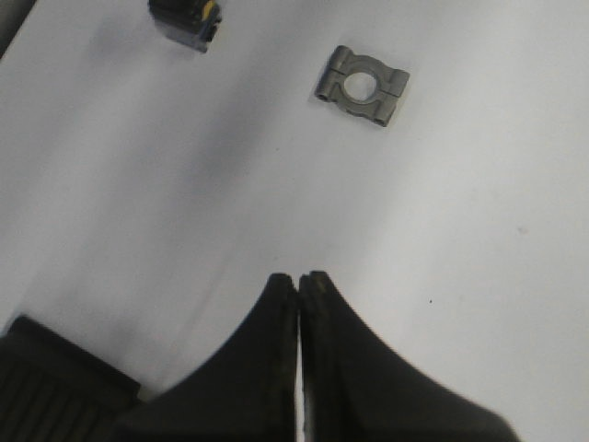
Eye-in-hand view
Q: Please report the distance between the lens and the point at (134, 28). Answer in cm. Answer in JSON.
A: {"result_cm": 32.8}
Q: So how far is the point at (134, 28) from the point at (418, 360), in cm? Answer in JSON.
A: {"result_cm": 29.9}
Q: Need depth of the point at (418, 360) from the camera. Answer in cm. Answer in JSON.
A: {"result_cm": 28.4}
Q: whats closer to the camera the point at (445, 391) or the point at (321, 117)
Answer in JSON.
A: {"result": "point at (445, 391)"}
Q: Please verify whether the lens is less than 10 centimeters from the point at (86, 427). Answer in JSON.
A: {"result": false}
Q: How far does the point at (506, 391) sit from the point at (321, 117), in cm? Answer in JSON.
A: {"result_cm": 21.0}
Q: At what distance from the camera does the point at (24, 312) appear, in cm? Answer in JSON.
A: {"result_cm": 29.8}
